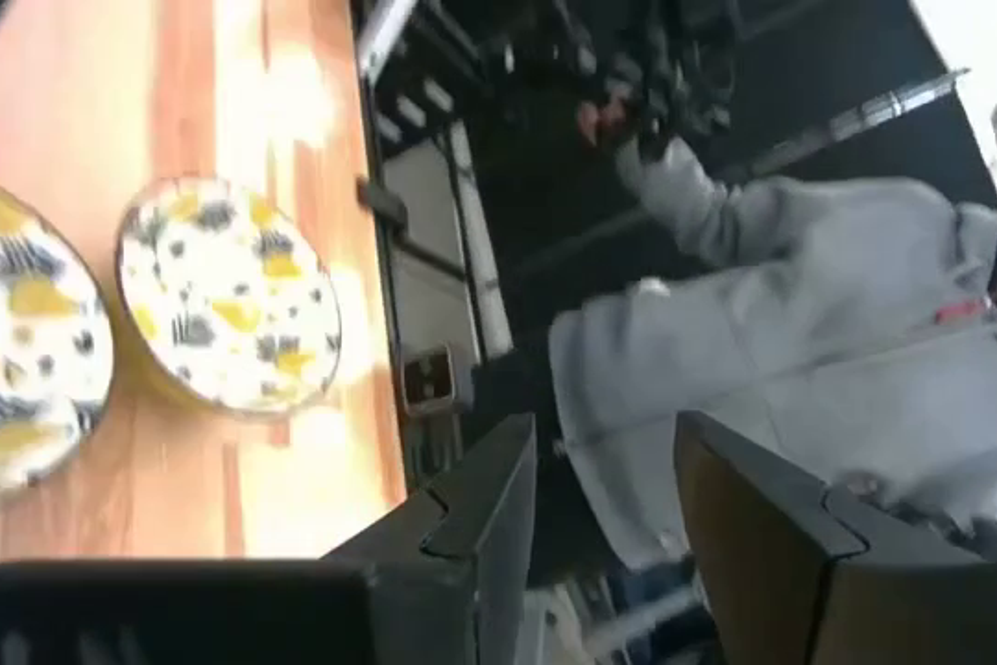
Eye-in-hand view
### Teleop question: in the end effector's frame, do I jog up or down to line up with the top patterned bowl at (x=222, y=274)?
down

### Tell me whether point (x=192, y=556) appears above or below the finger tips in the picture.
below

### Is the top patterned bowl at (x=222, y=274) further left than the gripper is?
yep

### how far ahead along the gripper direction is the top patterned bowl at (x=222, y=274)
roughly 223 mm

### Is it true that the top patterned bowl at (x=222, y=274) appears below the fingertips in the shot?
nope

